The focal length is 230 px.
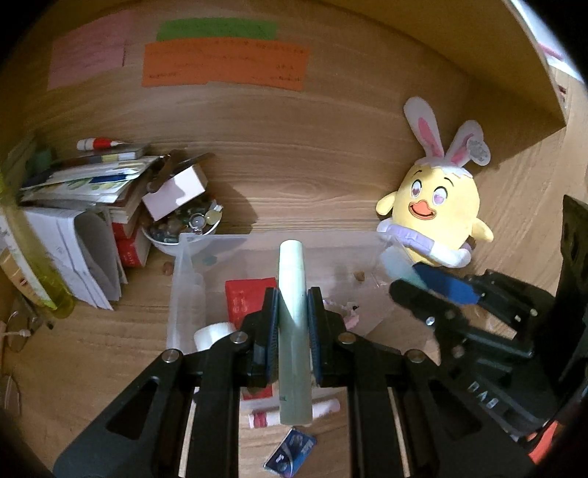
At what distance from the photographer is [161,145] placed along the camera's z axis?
247 millimetres

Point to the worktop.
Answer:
(92, 353)

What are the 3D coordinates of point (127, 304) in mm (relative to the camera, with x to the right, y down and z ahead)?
(-199, 79, 208)

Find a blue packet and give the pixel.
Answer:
(290, 454)

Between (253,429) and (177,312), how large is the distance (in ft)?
0.41

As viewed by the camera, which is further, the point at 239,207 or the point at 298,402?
the point at 239,207

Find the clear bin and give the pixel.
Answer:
(191,257)

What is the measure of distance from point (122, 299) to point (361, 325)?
0.924 ft

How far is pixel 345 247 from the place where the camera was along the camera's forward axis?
0.27 meters

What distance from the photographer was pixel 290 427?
15.1 centimetres

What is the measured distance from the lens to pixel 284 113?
0.27m

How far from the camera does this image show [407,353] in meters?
0.07

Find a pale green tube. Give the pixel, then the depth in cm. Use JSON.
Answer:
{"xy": [292, 305], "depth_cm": 11.4}

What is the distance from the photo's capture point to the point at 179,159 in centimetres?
23.2

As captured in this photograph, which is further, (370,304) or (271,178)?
(271,178)

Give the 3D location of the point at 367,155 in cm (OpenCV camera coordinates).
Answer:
(11.9, -13.4, 33.8)

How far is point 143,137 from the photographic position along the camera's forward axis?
0.23 m

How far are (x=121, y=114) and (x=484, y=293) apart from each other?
42.4 cm

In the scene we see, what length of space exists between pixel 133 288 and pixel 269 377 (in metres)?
0.25

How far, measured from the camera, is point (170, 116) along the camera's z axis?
0.23 m

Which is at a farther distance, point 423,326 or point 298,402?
point 423,326

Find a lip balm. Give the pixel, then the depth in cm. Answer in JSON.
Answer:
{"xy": [323, 408], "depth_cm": 16.0}
